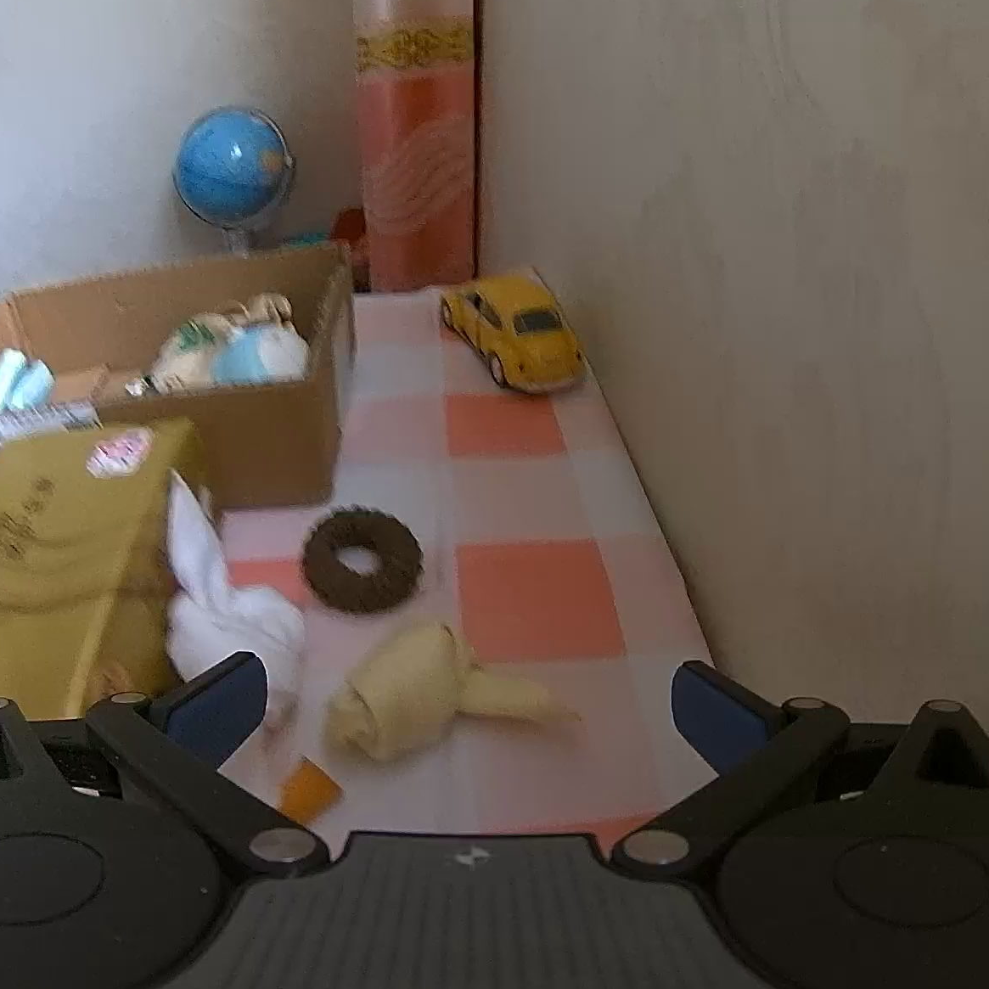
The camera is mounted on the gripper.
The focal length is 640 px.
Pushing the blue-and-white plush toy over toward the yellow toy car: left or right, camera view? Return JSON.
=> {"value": "right"}
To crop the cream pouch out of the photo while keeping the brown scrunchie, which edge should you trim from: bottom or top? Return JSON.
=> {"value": "top"}
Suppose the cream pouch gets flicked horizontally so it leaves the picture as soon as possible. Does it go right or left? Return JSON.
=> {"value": "left"}
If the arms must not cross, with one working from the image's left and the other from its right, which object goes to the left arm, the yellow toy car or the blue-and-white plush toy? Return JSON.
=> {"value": "the blue-and-white plush toy"}
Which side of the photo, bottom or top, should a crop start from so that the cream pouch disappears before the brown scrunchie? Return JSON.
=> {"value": "top"}
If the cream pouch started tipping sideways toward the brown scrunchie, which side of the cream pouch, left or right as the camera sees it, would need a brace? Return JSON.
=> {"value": "right"}
